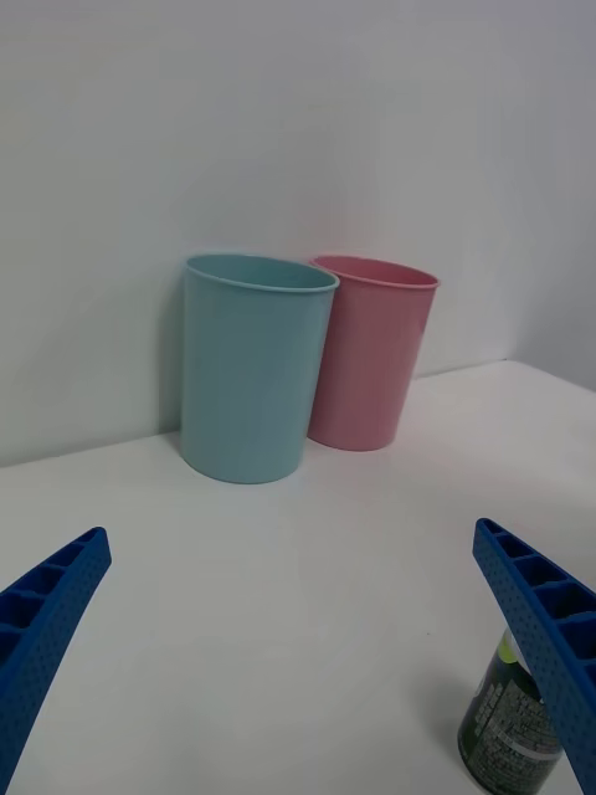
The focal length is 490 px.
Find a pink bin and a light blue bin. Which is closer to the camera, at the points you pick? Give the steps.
Pink bin: at (378, 324), depth ≈ 56.8 cm
Light blue bin: at (253, 349), depth ≈ 47.6 cm
Compare the depths: 47.6 < 56.8
Closer: light blue bin
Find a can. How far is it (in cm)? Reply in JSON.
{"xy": [508, 735], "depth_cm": 27.4}
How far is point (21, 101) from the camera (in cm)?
40.2
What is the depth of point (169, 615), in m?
0.380
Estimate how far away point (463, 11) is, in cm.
61.9
